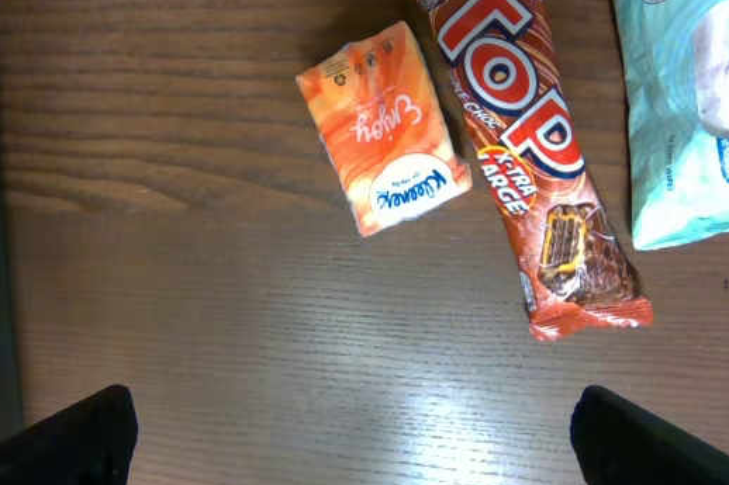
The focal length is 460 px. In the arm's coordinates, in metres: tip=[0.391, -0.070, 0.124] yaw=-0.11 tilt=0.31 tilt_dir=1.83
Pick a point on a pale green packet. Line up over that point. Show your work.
Pale green packet: at (717, 184)
Spot straight below the gripper: (382, 274)
Offset right in the image: about 0.123 m
Offset up in the image: about 0.046 m
Image right, in the arm's axes = (cos(yaw), sin(yaw)) = (cos(-0.11), sin(-0.11)) = (0.994, -0.110)
Image up, in the arm's axes = (-sin(yaw), cos(yaw)) = (0.110, 0.994)
Move = offset right * image right + offset up * image up = 0.123 * (0.994, -0.110) + 0.046 * (0.110, 0.994) = (0.127, 0.032) m
Target = tip + move = (0.391, -0.070) + (0.127, 0.032) = (0.518, -0.038) m
Distance to move = sqrt(0.127^2 + 0.032^2) = 0.131 m
Already lined up (within 0.02 m)? 0.131 >= 0.02, so no
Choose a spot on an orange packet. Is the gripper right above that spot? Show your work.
Orange packet: at (366, 89)
Spot straight below the gripper: (382, 274)
Offset right in the image: about -0.006 m
Offset up in the image: about 0.082 m
Image right, in the arm's axes = (cos(yaw), sin(yaw)) = (cos(-0.11), sin(-0.11)) = (0.994, -0.110)
Image up, in the arm's axes = (-sin(yaw), cos(yaw)) = (0.110, 0.994)
Move = offset right * image right + offset up * image up = -0.006 * (0.994, -0.110) + 0.082 * (0.110, 0.994) = (0.003, 0.082) m
Target = tip + move = (0.391, -0.070) + (0.003, 0.082) = (0.394, 0.012) m
Distance to move = sqrt(0.003^2 + 0.082^2) = 0.082 m
Lined up (within 0.02 m)? 0.082 >= 0.02, so no
